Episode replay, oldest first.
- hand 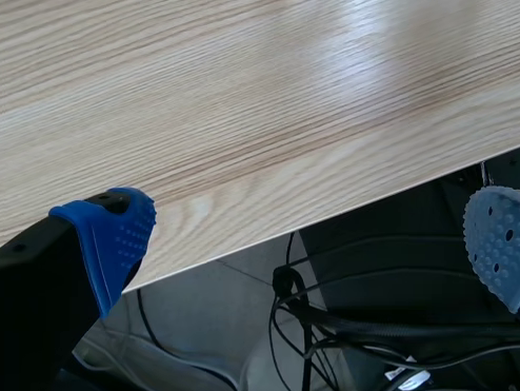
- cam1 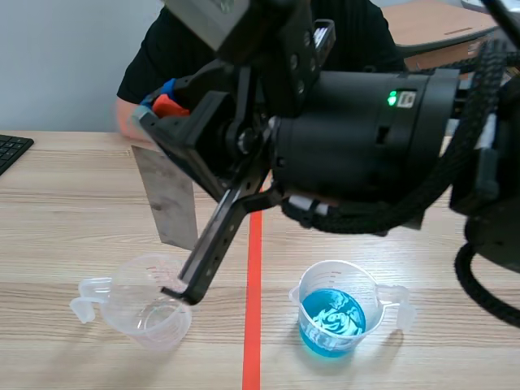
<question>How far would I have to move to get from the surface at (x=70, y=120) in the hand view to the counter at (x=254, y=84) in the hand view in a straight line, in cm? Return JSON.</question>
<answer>{"answer_cm": 10.7}</answer>
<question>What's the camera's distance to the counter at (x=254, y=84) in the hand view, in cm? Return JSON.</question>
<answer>{"answer_cm": 23.2}</answer>
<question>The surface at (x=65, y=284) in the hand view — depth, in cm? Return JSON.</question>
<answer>{"answer_cm": 8.1}</answer>
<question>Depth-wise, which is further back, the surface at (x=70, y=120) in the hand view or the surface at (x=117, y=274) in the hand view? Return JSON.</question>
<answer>{"answer": "surface at (x=70, y=120) in the hand view"}</answer>
